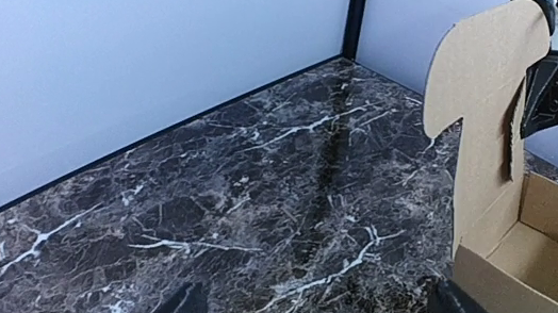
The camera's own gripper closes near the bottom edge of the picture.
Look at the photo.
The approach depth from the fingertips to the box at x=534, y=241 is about 15.6cm.
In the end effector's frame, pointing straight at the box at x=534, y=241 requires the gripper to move down.
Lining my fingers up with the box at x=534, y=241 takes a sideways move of 21.0cm to the right.
